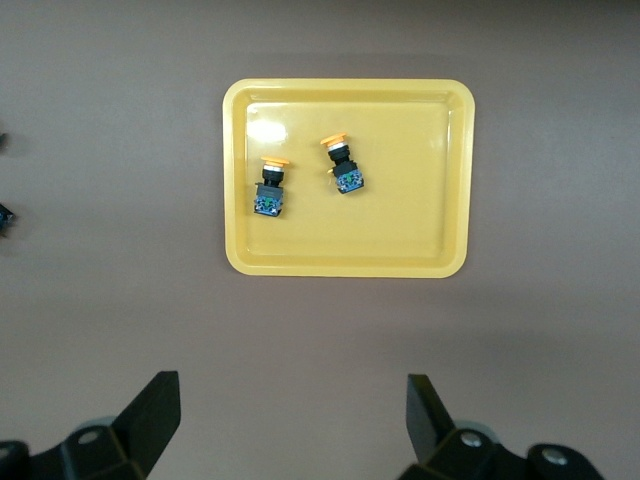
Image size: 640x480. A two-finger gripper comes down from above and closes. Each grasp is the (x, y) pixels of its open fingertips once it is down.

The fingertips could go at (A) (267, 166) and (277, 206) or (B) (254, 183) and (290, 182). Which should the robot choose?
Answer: B

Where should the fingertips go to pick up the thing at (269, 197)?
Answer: [[252, 183], [292, 190]]

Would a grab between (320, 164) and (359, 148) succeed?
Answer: Yes

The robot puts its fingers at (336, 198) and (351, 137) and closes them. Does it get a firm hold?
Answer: Yes

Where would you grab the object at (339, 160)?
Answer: [[323, 171], [360, 157]]

